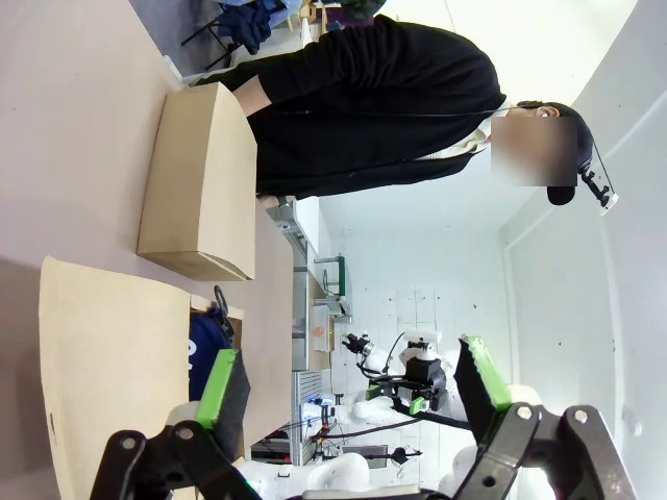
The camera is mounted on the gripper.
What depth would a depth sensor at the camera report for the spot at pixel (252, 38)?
approx. 221.8 cm
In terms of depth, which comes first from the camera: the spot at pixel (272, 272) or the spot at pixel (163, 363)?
the spot at pixel (163, 363)
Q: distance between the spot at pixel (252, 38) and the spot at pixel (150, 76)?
approx. 218.1 cm
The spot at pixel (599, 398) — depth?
approx. 195.8 cm
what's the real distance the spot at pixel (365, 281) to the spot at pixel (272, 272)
approx. 323.3 cm
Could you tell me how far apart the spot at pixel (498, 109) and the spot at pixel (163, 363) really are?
approx. 81.9 cm
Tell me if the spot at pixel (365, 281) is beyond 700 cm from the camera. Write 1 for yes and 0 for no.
0
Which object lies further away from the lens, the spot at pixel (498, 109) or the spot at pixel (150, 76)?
the spot at pixel (498, 109)
